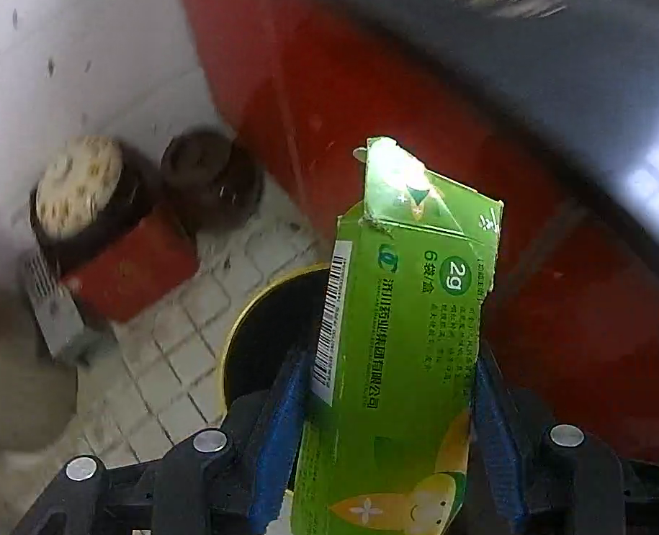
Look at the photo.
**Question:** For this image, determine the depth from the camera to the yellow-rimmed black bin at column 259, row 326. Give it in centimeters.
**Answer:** 47.4 centimetres.

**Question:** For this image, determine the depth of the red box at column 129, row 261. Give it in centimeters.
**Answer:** 81.9 centimetres.

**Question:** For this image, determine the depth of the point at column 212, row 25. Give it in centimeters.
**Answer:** 63.6 centimetres.

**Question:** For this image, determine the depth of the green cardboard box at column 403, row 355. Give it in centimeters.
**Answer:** 10.3 centimetres.

